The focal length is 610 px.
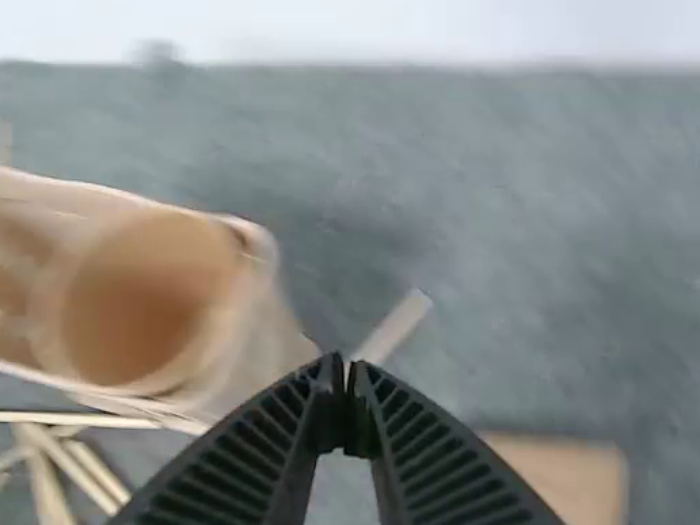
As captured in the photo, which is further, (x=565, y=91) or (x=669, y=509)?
(x=565, y=91)

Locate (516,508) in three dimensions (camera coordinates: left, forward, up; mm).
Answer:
(-24, 87, -36)

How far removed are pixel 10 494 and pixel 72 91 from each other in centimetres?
29.7

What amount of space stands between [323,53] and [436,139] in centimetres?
11.7

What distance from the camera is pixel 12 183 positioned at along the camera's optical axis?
28.8cm

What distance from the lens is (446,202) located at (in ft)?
1.345

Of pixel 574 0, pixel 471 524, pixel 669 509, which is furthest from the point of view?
pixel 574 0

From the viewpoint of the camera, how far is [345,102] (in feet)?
1.499

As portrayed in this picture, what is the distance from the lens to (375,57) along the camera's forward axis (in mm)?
468

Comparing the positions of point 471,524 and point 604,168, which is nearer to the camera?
point 471,524

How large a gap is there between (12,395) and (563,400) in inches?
13.07

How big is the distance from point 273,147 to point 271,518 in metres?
0.381

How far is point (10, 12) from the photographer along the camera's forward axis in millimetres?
495

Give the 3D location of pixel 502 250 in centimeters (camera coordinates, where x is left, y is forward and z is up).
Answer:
(-9.9, 39.0, 0.8)

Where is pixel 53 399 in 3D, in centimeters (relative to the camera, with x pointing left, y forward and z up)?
(17.9, 38.5, -8.3)

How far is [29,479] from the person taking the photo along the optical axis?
36.6 cm

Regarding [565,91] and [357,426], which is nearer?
[357,426]

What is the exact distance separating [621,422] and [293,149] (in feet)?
0.920

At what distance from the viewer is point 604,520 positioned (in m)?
0.307

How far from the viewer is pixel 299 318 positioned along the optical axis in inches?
15.27

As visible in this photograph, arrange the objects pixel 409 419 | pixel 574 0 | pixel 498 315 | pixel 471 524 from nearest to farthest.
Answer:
1. pixel 471 524
2. pixel 409 419
3. pixel 498 315
4. pixel 574 0

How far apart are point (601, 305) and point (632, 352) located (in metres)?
0.033

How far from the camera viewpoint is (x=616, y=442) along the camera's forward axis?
332 millimetres
